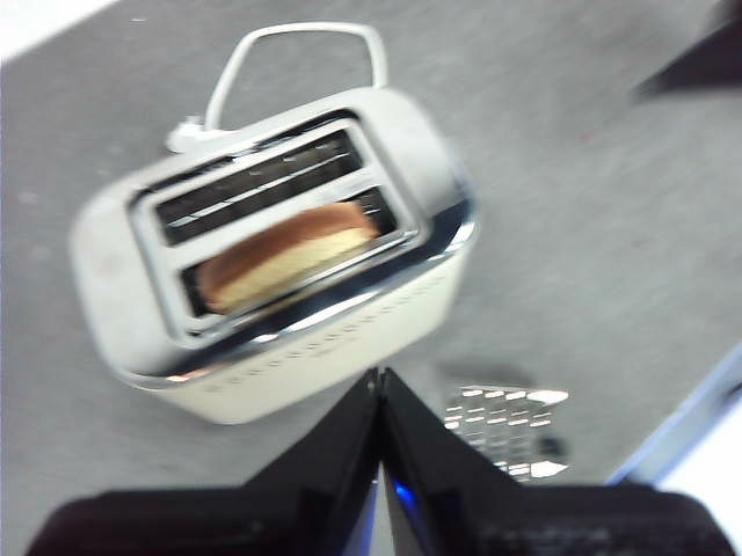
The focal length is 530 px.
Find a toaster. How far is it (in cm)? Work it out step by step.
Pixel: (362, 145)
Endpoints: (94, 337), (432, 124)
Size in pixels = sqrt((432 - 94)**2 + (337 - 124)**2) = 400 px
True size ~ 25.1 cm
Depth = focal length * true size / size in pixels = 530 * 25.1 / 400 = 33.3 cm
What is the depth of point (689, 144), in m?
0.57
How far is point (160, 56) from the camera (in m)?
0.60
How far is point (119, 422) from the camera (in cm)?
47.0
